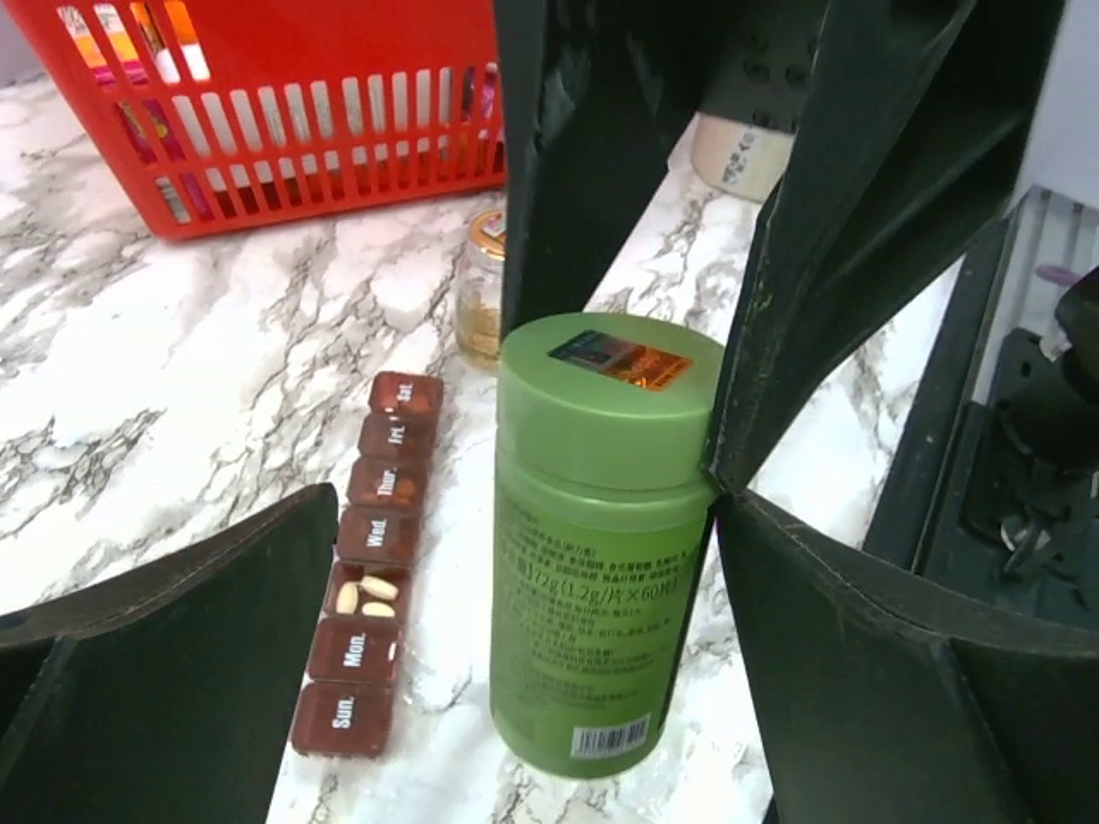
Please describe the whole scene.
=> A black gripper is around a green bottle with a printed label and a barcode, above a white marble-patterned surface. A reddish-brown weekly pill organiser lies beside it, with one compartment open and pale tablets inside. Behind them are a red slatted basket holding various packages and a small clear jar.
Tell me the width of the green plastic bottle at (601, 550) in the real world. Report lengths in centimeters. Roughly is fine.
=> 5
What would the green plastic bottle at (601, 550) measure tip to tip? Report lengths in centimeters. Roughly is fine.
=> 11
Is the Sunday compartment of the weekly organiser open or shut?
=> It is shut.
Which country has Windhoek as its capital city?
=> Windhoek is the capital city of Namibia.
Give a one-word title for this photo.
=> Supplements
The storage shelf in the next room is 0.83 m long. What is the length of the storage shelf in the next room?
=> The storage shelf in the next room is 0.83 m long.
